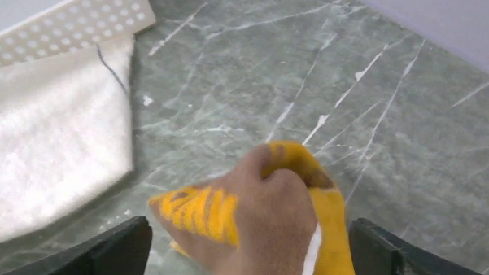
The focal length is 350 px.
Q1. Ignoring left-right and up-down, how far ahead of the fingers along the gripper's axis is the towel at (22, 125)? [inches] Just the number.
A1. 8.6

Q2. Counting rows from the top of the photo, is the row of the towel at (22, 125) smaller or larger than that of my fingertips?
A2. smaller

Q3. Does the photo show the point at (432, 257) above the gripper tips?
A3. no

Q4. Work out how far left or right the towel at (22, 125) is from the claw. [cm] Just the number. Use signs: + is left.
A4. 26.6

